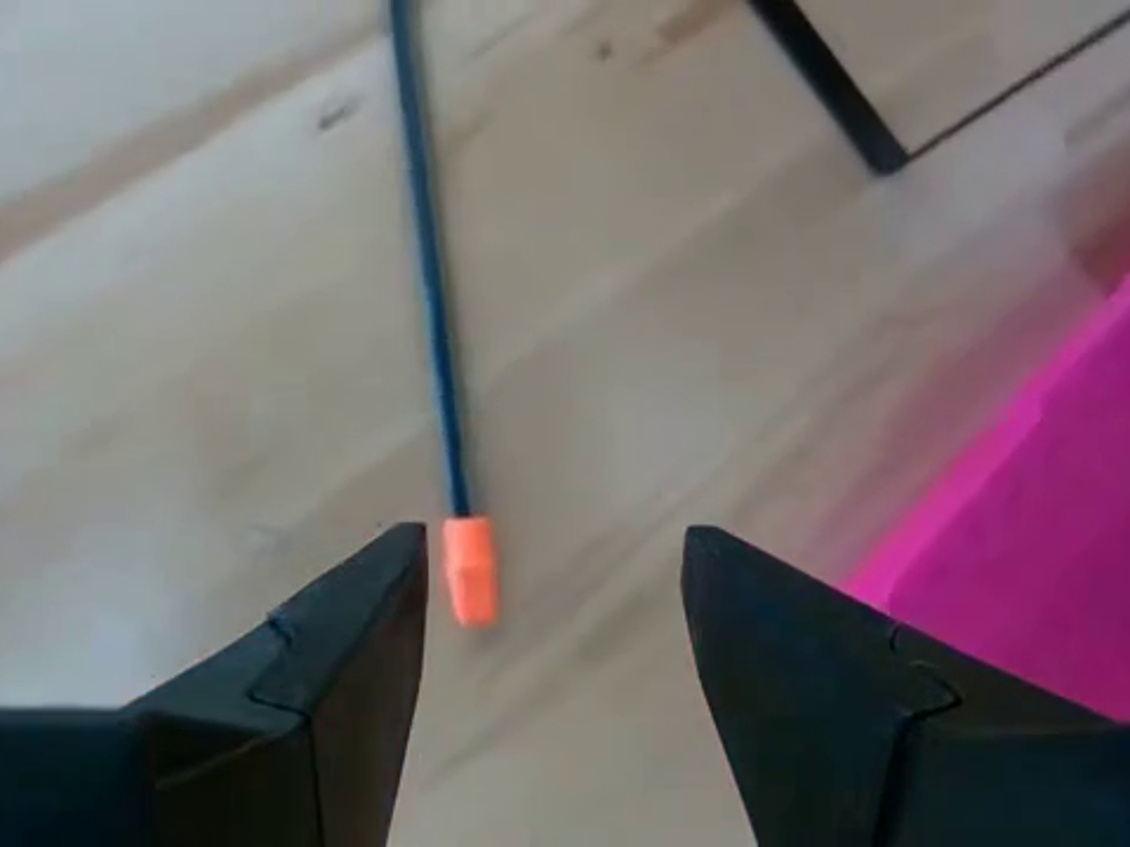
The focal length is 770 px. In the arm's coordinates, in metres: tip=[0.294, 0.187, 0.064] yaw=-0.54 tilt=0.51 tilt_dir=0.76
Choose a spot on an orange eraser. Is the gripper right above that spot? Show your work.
Orange eraser: at (464, 572)
Spot straight below the gripper: (497, 555)
Gap right in the picture ≈ -0.008 m
Gap up in the picture ≈ -0.004 m
Picture right, in the arm's axes = (cos(yaw), sin(yaw)) = (cos(-0.54), sin(-0.54)) = (0.858, -0.514)
Picture up, in the arm's axes = (-sin(yaw), cos(yaw)) = (0.514, 0.858)
Move = gap right × picture right + gap up × picture up = -0.008 × (0.858, -0.514) + (-0.004) × (0.514, 0.858) = (-0.009, 0.001) m
Goal = tip + move = (0.294, 0.187) + (-0.009, 0.001) = (0.285, 0.188) m
Length of the move = √((-0.009)² + 0.001²) = 0.009 m
Lined up (within 0.02 m)? 0.009 < 0.02, so yes
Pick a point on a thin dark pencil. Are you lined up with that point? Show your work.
Thin dark pencil: at (434, 307)
Spot straight below the gripper: (497, 555)
Gap right in the picture ≈ -0.015 m
Gap up in the picture ≈ 0.061 m
Picture right, in the arm's axes = (cos(yaw), sin(yaw)) = (cos(-0.54), sin(-0.54)) = (0.858, -0.514)
Picture up, in the arm's axes = (-sin(yaw), cos(yaw)) = (0.514, 0.858)
Move = gap right × picture right + gap up × picture up = -0.015 × (0.858, -0.514) + 0.061 × (0.514, 0.858) = (0.018, 0.060) m
Goal = tip + move = (0.294, 0.187) + (0.018, 0.060) = (0.312, 0.247) m
Length of the move = √(0.018² + 0.060²) = 0.063 m
Lined up (within 0.02 m)? 0.063 ≥ 0.02, so no
